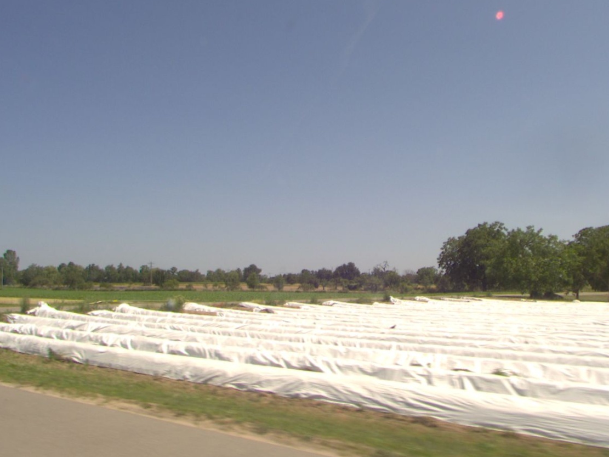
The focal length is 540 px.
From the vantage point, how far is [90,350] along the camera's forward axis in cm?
1420

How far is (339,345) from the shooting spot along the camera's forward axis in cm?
1675

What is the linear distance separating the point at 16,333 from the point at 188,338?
203 inches

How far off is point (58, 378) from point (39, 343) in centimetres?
648

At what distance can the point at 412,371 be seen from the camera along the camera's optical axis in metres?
10.6

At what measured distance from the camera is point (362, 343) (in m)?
16.4

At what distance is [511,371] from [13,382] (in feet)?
32.5

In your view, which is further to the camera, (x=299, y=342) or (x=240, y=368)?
(x=299, y=342)

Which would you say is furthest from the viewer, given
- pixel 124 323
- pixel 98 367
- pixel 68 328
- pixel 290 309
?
pixel 290 309

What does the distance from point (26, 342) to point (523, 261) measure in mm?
56827

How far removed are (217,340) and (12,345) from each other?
5951 mm

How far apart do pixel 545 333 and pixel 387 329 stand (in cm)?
631

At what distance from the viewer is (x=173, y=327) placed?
70.9ft

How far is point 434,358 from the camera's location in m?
13.0

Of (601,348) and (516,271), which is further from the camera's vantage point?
(516,271)

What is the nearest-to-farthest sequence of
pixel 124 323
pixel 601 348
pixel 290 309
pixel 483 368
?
pixel 483 368 → pixel 601 348 → pixel 124 323 → pixel 290 309

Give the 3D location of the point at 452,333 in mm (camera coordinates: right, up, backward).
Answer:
(5379, -3654, -18987)

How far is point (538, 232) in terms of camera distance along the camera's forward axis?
6117 centimetres

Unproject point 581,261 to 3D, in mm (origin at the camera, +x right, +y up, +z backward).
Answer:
(30670, -3511, -57737)

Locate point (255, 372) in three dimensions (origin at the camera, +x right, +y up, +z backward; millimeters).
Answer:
(-989, -2810, -10787)

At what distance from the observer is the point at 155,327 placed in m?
22.1

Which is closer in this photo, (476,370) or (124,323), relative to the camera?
(476,370)

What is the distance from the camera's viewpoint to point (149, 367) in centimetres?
1252
